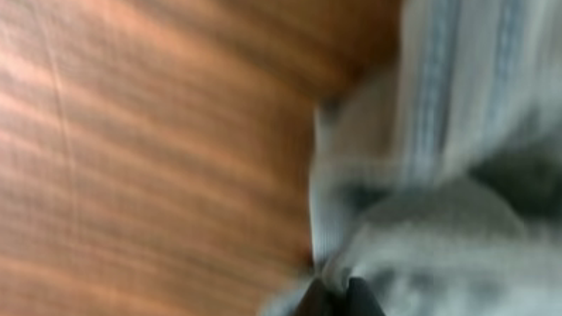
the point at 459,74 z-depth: 8.4 centimeters
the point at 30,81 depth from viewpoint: 8.5 centimeters
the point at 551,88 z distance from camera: 8.7 centimeters
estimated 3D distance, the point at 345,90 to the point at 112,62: 4.3 centimeters
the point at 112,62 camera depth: 8.4 centimeters
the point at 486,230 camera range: 10.2 centimeters
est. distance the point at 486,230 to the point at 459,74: 4.0 centimeters
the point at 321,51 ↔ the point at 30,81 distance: 5.1 centimeters
